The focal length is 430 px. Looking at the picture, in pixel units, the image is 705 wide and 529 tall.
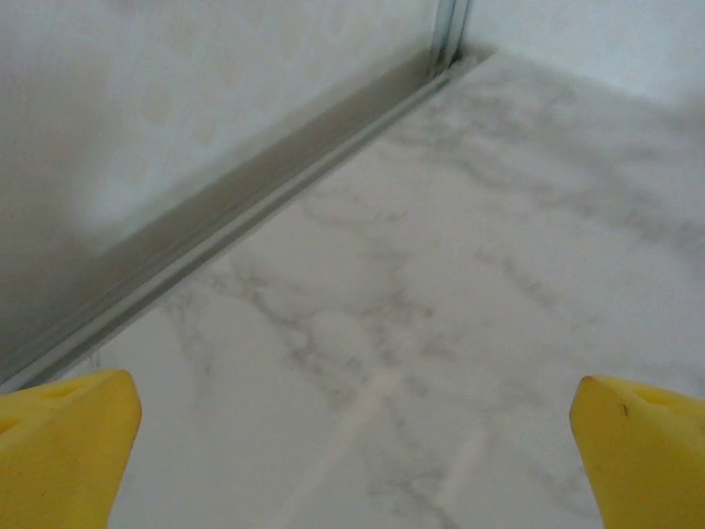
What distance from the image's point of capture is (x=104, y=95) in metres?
0.266

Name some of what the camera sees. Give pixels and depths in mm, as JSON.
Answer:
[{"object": "metal rail", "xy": [255, 203], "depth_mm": 370}]

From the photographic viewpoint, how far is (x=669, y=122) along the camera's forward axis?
0.446 metres

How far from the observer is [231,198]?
398 millimetres

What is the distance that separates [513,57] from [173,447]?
0.553 m

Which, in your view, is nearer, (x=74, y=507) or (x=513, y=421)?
(x=74, y=507)

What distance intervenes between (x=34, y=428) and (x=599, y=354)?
29.2 centimetres

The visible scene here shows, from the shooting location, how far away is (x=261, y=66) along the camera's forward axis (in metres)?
0.357

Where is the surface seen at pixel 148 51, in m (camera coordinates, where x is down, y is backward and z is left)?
(-0.136, -0.274, 0.130)

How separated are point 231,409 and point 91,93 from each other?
0.680ft

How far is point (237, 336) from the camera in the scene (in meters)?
0.271

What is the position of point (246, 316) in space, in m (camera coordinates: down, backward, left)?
(0.035, -0.281, 0.068)

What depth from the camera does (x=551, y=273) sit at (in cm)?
31.2

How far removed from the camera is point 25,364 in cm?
26.9

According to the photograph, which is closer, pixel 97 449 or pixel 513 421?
pixel 97 449

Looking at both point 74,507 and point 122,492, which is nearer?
point 74,507

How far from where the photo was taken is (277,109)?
1.302ft

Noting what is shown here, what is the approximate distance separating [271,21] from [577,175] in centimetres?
29.4
